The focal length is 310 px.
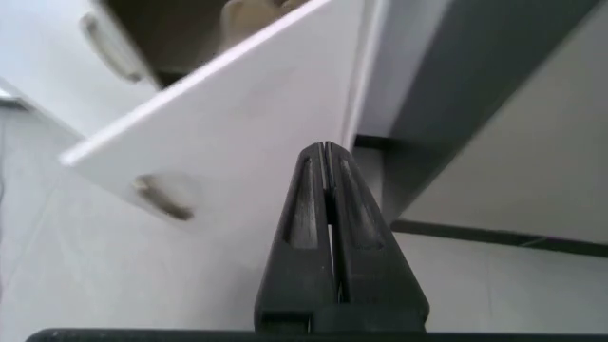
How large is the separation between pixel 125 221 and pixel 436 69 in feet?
3.650

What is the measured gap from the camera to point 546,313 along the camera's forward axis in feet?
3.146

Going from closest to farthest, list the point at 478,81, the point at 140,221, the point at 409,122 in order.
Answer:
the point at 478,81
the point at 409,122
the point at 140,221

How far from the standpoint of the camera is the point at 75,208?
1145mm

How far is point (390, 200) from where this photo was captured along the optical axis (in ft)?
3.240

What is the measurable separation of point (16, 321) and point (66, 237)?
0.983 feet

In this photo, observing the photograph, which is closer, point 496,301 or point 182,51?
point 182,51

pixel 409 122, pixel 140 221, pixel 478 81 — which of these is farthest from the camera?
pixel 140 221

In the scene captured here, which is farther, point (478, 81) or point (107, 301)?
point (107, 301)

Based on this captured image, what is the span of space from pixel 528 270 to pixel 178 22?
1.217 m

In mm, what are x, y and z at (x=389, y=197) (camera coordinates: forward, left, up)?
(1019, -289, -86)

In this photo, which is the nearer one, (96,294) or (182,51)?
(182,51)

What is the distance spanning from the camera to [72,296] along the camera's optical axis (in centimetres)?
105.6

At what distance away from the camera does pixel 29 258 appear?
1.104m

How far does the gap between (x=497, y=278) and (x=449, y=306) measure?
0.182 meters

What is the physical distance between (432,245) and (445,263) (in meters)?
0.068

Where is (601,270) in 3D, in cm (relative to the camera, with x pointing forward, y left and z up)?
(98.3, -96.7, -31.9)

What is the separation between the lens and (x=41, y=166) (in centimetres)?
118.8

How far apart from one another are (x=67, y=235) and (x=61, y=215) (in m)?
0.084

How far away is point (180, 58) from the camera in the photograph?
0.538 m

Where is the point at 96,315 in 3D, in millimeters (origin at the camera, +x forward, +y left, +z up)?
(1033, 689, -487)

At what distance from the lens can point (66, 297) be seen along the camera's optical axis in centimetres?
105.6

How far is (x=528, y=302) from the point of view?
969 millimetres
